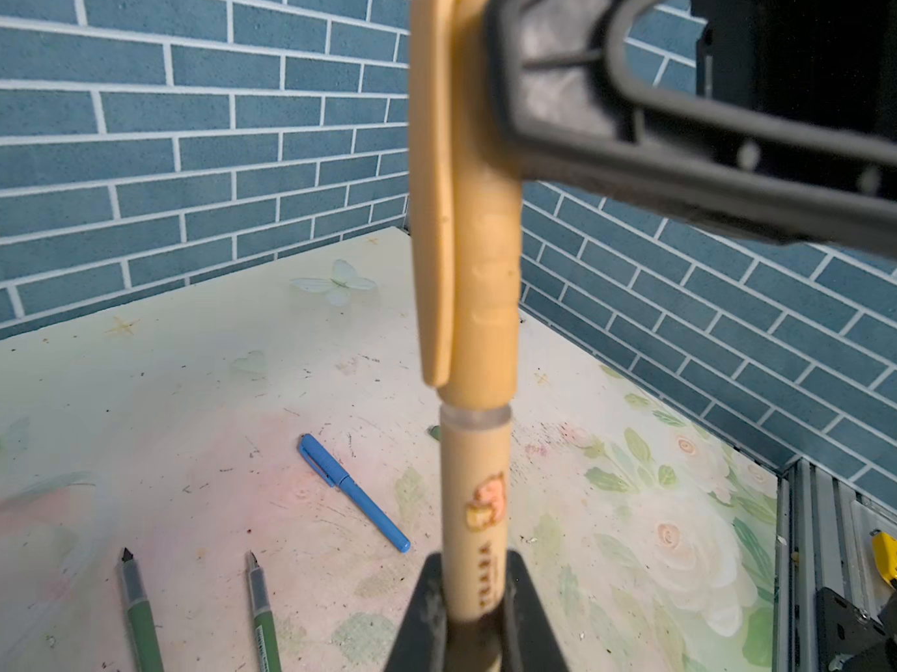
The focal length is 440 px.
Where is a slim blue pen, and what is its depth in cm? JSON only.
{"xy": [315, 453], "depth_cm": 39.7}
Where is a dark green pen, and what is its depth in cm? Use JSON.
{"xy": [133, 586], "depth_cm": 29.0}
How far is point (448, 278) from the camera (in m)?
0.060
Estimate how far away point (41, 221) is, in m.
0.388
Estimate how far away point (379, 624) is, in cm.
31.8
